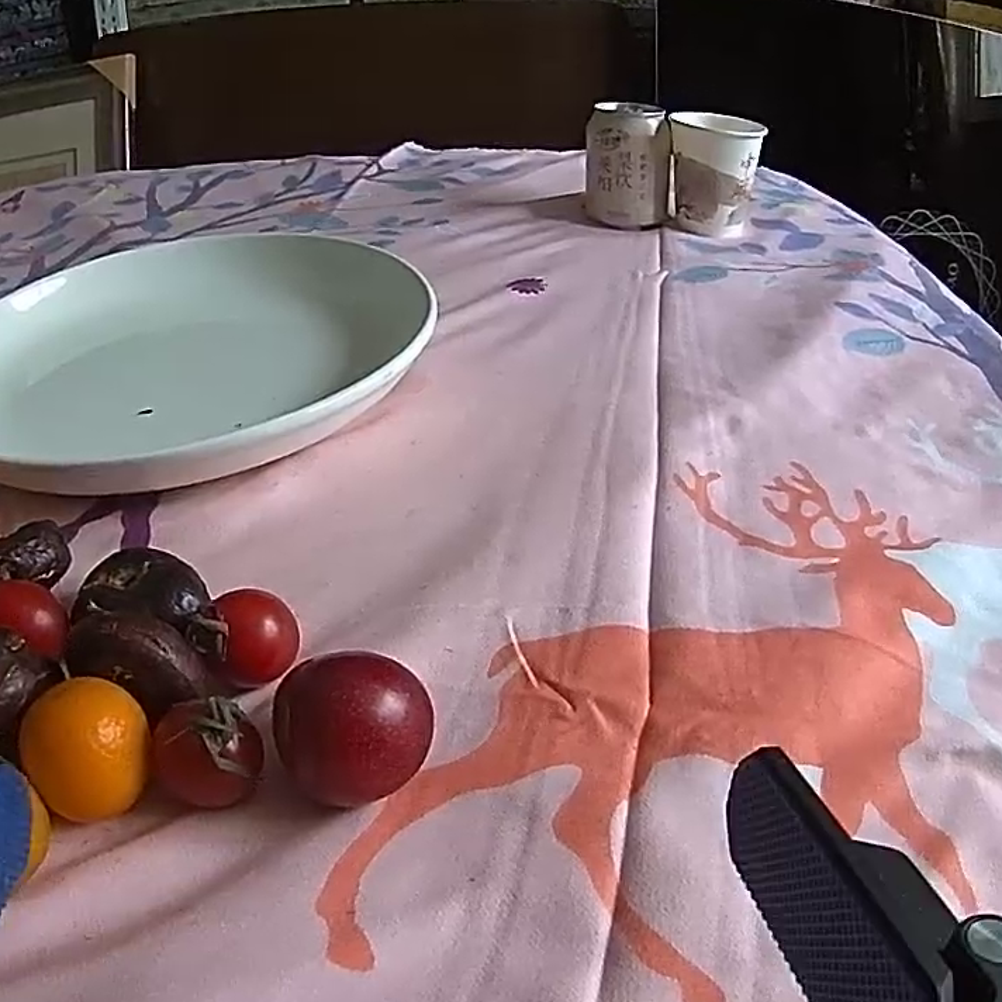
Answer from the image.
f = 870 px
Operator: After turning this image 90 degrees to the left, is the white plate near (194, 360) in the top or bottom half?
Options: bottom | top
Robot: bottom
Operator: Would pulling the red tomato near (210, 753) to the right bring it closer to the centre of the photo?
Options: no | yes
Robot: yes
